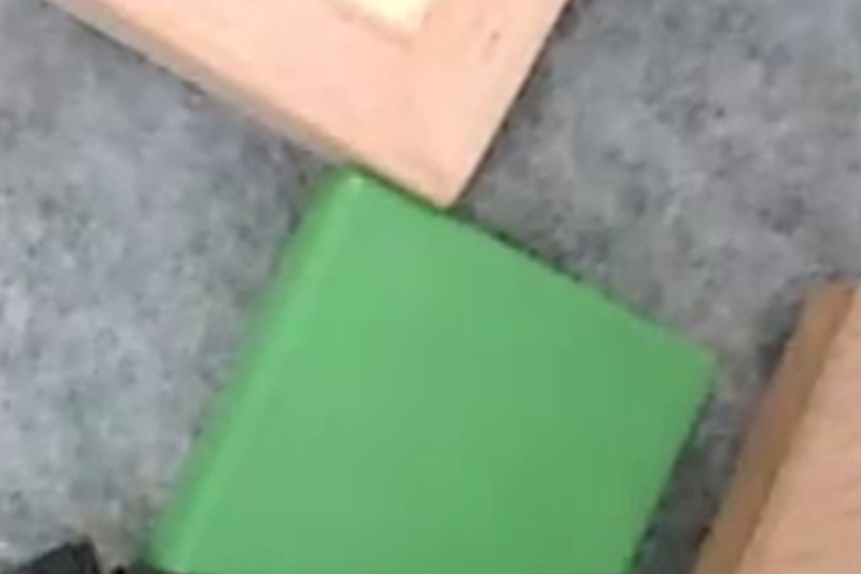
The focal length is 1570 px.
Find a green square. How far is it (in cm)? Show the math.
Position in the image: (435, 453)
Endpoints: (239, 369), (631, 553)
Apparent size = √((631 − 239)² + (553 − 369)²) = 433 px
Actual size ≈ 3.5 cm
Depth = focal length × actual size / apparent size = 1570 × 3.5 / 433 = 12.7 cm
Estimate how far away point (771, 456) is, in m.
0.13
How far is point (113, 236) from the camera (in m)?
0.13
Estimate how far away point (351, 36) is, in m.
0.12
